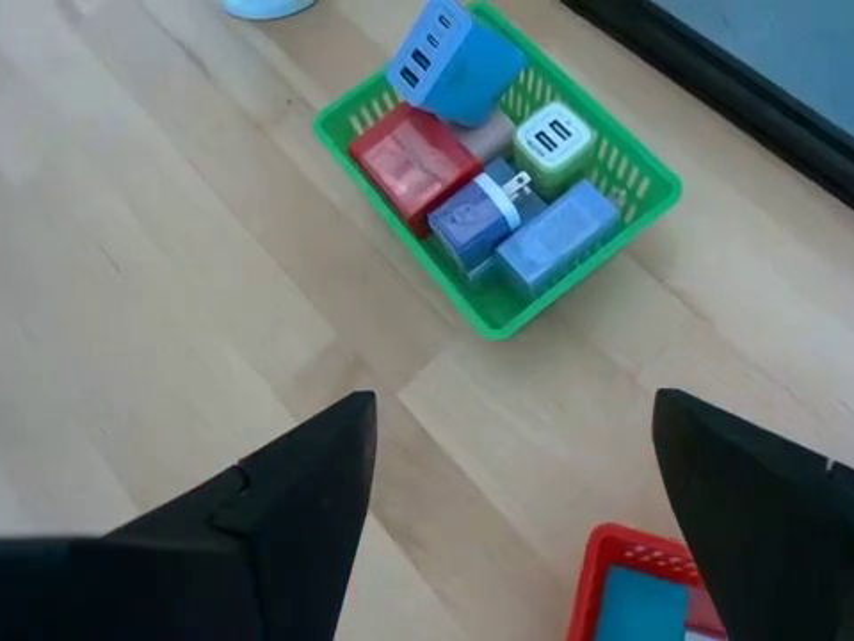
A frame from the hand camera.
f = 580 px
- Give the sideways, vertical and forward/back distances from the fingertips to the red block at pixel x=411, y=157. In cm, please. No need to be exact.
- 4 cm to the left / 3 cm up / 19 cm forward.
- Along the approach axis only, how far from the fingertips to the red basket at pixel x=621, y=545? In cm, please. No need to be exact.
- ~9 cm.
- Teleop question: on the wrist feed, do I drive up or down to aim at the red basket?
- Down.
- is the gripper right of the red basket
Answer yes or no.
- No.
